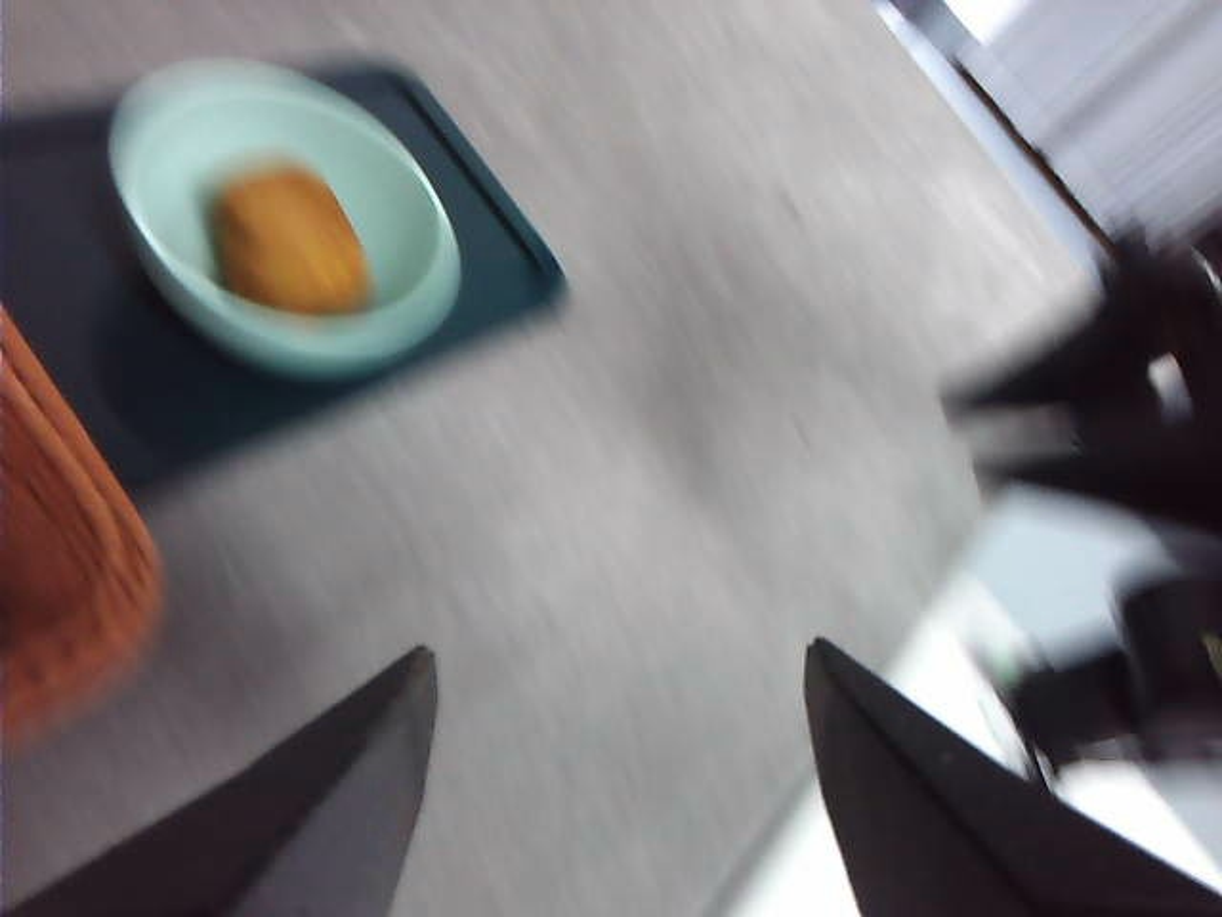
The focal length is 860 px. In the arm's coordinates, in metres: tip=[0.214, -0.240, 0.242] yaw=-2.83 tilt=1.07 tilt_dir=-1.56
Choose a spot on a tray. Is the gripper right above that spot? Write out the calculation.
Tray: at (163, 402)
Going straight down, the gripper lands at: (307, 912)
Gap right in the image: about -0.091 m
Gap up in the image: about 0.165 m
Image right, in the arm's axes = (cos(yaw), sin(yaw)) = (cos(-2.83), sin(-2.83)) = (-0.952, -0.307)
Image up, in the arm's axes = (-sin(yaw), cos(yaw)) = (0.307, -0.952)
Move = gap right * image right + gap up * image up = -0.091 * (-0.952, -0.307) + 0.165 * (0.307, -0.952) = (0.137, -0.129) m
Target = tip + move = (0.214, -0.240) + (0.137, -0.129) = (0.351, -0.369) m
Distance to move = sqrt(0.137^2 + (-0.129)^2) = 0.188 m
Lined up (within 0.02 m)? 0.188 >= 0.02, so no
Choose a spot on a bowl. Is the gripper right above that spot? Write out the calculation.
Bowl: at (201, 123)
Going straight down, the gripper lands at: (307, 912)
Gap right in the image: about -0.110 m
Gap up in the image: about 0.271 m
Image right, in the arm's axes = (cos(yaw), sin(yaw)) = (cos(-2.83), sin(-2.83)) = (-0.952, -0.307)
Image up, in the arm's axes = (-sin(yaw), cos(yaw)) = (0.307, -0.952)
Move = gap right * image right + gap up * image up = -0.110 * (-0.952, -0.307) + 0.271 * (0.307, -0.952) = (0.188, -0.224) m
Target = tip + move = (0.214, -0.240) + (0.188, -0.224) = (0.402, -0.464) m
Distance to move = sqrt(0.188^2 + (-0.224)^2) = 0.292 m
Lined up (within 0.02 m)? 0.292 >= 0.02, so no
